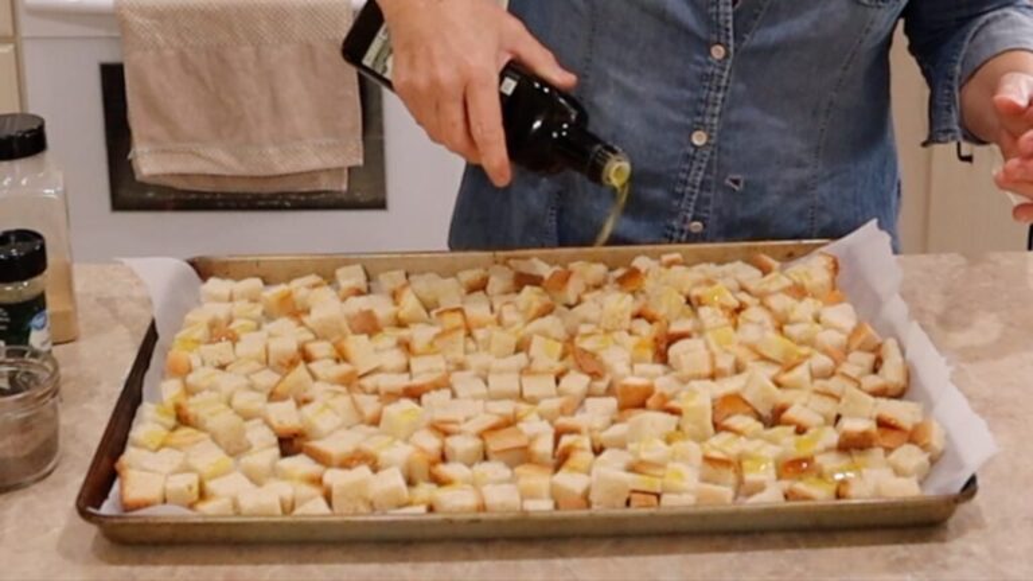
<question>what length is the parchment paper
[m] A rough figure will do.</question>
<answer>0.4 m</answer>
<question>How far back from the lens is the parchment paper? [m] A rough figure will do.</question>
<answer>1.4 m</answer>
